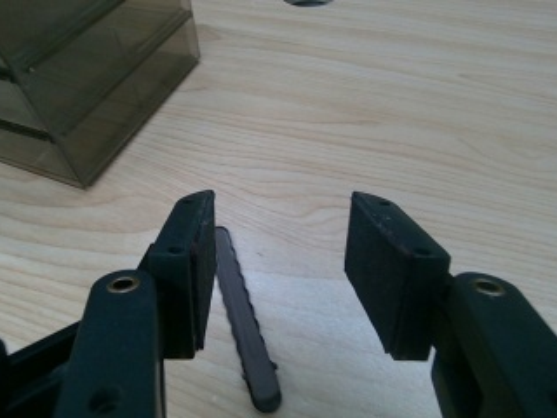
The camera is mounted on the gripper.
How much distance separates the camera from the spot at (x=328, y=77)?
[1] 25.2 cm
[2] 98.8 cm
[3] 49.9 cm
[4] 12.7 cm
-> [1] 25.2 cm
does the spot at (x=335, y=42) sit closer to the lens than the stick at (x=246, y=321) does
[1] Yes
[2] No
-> [2] No
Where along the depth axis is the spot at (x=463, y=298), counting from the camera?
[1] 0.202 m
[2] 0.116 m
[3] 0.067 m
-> [3] 0.067 m
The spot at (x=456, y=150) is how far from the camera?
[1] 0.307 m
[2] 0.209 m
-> [2] 0.209 m
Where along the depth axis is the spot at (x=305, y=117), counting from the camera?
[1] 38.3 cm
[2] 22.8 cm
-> [2] 22.8 cm
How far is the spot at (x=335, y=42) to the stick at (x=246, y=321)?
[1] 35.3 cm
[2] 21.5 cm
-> [2] 21.5 cm
